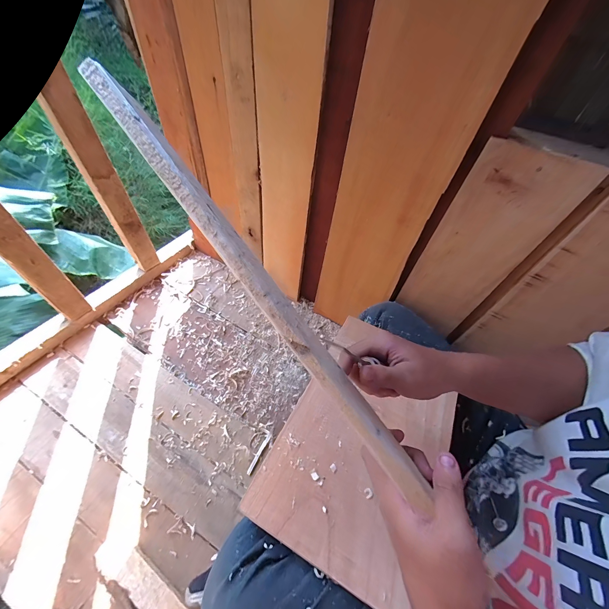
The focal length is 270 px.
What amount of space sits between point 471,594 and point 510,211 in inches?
16.11

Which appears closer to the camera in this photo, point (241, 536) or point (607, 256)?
point (241, 536)

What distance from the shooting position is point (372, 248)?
0.53 metres

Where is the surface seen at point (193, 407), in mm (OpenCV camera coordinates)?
(-236, 219, 580)

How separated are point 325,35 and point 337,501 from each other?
1.885 ft

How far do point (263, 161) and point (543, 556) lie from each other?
2.132ft

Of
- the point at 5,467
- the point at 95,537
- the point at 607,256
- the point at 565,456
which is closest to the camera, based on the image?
the point at 565,456

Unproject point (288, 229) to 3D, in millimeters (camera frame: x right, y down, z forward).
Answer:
(-35, -169, 610)

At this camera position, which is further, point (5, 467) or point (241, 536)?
point (5, 467)

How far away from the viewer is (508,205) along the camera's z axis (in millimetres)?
370

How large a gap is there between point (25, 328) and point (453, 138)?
148.3 centimetres

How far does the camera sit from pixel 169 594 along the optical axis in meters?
0.40

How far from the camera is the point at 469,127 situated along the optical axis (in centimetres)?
33.3

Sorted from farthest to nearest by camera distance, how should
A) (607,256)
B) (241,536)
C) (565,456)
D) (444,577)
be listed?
(607,256) → (241,536) → (565,456) → (444,577)

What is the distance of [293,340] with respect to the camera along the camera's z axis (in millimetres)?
208

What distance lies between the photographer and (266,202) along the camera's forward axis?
1.937 ft

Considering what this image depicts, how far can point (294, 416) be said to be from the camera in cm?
37.2

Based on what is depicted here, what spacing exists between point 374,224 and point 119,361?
2.062 ft

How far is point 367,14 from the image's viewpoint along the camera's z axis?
32.1 cm

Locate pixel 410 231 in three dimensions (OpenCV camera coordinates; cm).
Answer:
(18.1, -12.3, 46.4)

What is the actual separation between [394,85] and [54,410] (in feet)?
2.69

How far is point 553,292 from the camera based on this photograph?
1.352 ft

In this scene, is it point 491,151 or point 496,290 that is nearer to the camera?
point 491,151
